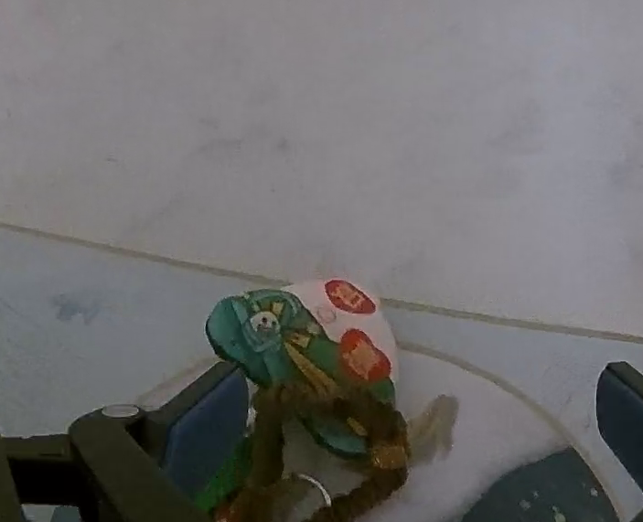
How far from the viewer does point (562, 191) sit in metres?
0.312

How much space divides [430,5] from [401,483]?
0.317 metres

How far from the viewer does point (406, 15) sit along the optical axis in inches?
16.71

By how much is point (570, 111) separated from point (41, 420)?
31.2 cm

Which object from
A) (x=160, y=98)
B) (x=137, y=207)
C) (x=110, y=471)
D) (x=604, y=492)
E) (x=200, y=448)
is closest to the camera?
(x=110, y=471)

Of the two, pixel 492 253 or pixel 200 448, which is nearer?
pixel 200 448

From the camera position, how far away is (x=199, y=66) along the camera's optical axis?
43.5 centimetres

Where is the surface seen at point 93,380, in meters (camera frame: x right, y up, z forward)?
(-0.108, -0.057, 0.306)

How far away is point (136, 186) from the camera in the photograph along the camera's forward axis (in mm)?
379

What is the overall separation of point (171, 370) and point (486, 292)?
0.144 m

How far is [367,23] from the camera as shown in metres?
0.427

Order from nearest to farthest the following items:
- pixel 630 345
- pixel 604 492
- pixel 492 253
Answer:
1. pixel 604 492
2. pixel 630 345
3. pixel 492 253

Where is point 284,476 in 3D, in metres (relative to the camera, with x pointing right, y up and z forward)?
(-0.015, -0.081, 0.247)

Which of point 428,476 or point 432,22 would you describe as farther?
point 432,22

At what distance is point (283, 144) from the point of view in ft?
1.223

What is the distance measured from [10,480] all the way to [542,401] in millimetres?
219

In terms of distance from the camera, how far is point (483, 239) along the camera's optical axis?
12.08 inches

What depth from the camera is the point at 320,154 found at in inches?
14.23

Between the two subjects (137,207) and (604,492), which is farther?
(137,207)

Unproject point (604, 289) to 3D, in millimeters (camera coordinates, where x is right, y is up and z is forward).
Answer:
(121, -13, 277)

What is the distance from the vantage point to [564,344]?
266mm

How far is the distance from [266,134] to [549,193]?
0.525 ft

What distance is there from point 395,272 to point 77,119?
255mm
